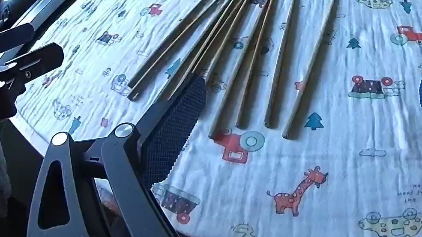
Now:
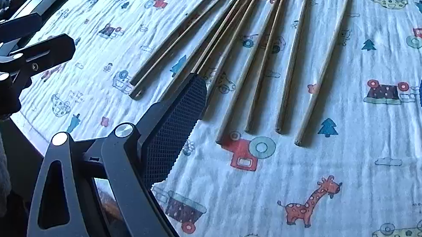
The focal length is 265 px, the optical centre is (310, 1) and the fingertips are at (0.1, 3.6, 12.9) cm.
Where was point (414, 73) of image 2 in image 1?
[398, 68]
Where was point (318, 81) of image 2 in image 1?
[304, 78]
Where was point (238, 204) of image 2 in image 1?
[230, 195]
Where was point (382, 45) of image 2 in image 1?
[366, 43]
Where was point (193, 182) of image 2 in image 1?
[187, 175]
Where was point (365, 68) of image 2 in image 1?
[349, 65]
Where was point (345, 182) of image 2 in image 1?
[331, 173]
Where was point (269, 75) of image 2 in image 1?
[258, 75]
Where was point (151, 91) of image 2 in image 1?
[147, 93]
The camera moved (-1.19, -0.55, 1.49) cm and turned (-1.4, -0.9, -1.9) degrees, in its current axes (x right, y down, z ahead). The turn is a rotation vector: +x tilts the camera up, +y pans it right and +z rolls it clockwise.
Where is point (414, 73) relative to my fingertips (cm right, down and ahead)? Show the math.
In image 1: (398, 68)
Lens distortion: too large to triangulate
Estimated depth ≈ 25.1 cm
Right of the camera ≈ 10.8 cm
Down from the camera ≈ 7.4 cm
Offset = (right, down, depth) - fingertips = (10.8, 7.4, 25.1) - (0.1, 3.6, 12.9) = (10.7, 3.8, 12.2) cm
Between the fingers? no
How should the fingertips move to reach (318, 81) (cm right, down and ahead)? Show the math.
In image 1: (304, 78)
Lens distortion: small
Without the rotation = (304, 78) rotated by (1.4, 0.9, 1.9) degrees = (306, 71)
Shift in x = 306 - 318 = -12 px
Pixels from centre = 306 - 310 = -4 px
Depth = (focal length × move right - pixels from centre × move ahead) / shift = (265 × (-1.19) - (-4) × 1.49) / (-12) = (-315.35 - (-5.96)) / (-12) = -309.39 / (-12) = 25.8 cm
Right of the camera ≈ 0.8 cm
Down from the camera ≈ 8.0 cm
Offset = (right, down, depth) - fingertips = (0.8, 8.0, 25.8) - (0.1, 3.6, 12.9) = (0.7, 4.4, 12.9) cm
Between the fingers? no
